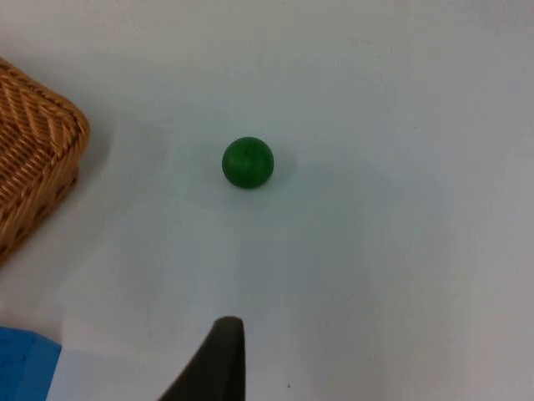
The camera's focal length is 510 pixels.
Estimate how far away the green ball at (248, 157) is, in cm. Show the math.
Real size ≈ 4.3 cm
Edge pixels: (248, 137), (248, 188)
Size in pixels = 188 - 137 = 51 px
Depth = focal length * real size / size in pixels = 510 * 4.3 / 51 = 43.0 cm
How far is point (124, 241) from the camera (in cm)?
43.0
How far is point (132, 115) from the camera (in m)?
0.49
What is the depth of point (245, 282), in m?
0.41
